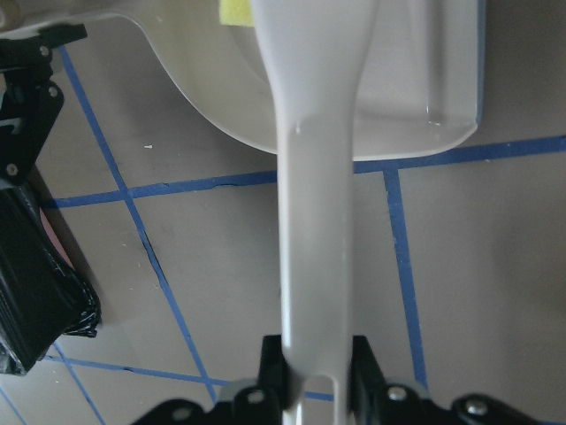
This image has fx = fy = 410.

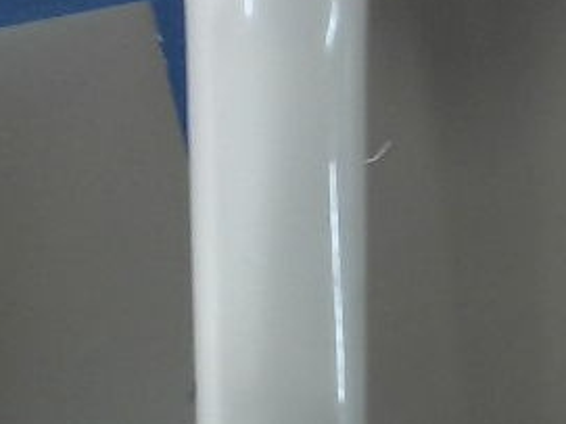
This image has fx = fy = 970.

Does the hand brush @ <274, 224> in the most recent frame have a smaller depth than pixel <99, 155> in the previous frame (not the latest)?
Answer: Yes
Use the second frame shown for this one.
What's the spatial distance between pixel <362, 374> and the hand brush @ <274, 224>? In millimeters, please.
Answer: 25 mm
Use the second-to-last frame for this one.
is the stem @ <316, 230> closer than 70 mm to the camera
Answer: No
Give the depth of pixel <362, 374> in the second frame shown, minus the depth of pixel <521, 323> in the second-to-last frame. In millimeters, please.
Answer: -167 mm
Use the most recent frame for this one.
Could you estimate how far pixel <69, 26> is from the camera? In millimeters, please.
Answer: 240 mm
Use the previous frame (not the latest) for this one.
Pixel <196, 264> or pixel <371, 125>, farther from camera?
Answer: Pixel <196, 264>
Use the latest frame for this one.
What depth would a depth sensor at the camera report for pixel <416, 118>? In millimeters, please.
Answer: 266 mm
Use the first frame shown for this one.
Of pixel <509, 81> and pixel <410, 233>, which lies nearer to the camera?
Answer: Pixel <509, 81>
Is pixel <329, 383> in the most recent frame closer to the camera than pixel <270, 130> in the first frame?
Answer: Yes
